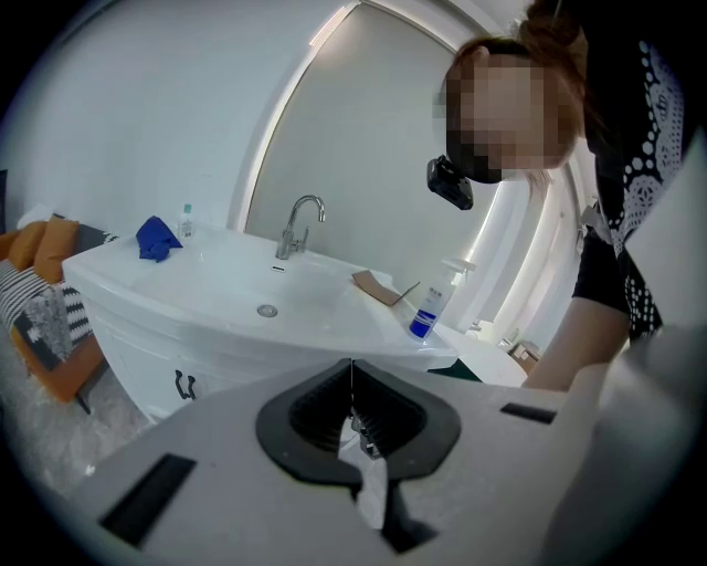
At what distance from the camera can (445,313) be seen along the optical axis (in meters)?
1.335

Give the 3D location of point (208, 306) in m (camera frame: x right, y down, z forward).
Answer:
(-0.312, 0.057, 0.300)

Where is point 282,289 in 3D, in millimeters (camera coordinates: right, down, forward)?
(-227, 27, 534)

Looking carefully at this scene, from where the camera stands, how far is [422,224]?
0.991 metres

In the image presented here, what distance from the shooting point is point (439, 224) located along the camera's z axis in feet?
3.354

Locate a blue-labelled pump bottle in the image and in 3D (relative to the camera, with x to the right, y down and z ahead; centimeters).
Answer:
(429, 310), at (20.9, 7.7, 41.4)

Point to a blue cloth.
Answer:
(157, 238)

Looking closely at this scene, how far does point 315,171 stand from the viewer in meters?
0.726

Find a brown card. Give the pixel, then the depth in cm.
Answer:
(375, 289), 67.1 cm

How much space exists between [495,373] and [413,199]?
42.85 inches

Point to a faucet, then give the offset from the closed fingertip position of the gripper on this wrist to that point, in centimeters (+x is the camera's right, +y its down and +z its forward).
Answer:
[284,245], offset (-25.3, -18.4, 48.4)

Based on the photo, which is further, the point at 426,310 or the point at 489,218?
the point at 489,218

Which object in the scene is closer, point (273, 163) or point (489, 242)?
point (273, 163)

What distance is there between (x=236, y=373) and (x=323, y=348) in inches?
8.13

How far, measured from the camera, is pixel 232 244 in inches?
21.64

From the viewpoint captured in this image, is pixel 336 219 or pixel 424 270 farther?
pixel 424 270

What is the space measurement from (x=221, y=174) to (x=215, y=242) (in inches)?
10.82

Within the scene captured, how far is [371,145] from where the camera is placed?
0.728 meters

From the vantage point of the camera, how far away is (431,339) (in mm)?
438

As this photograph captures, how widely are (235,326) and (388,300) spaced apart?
0.508 m

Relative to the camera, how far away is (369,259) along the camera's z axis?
39.06 inches
